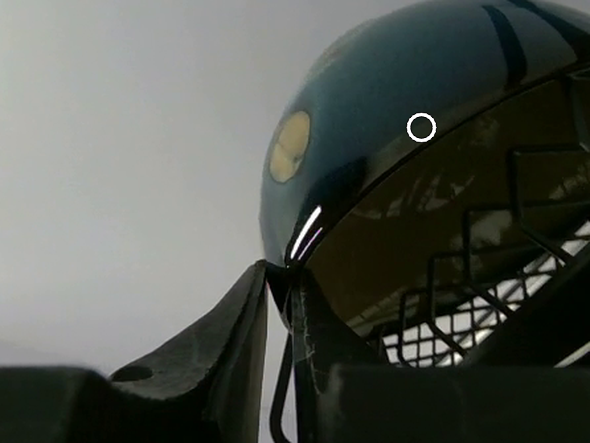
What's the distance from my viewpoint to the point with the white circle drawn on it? About 109 millimeters.
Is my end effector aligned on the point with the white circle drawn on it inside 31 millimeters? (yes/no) No.
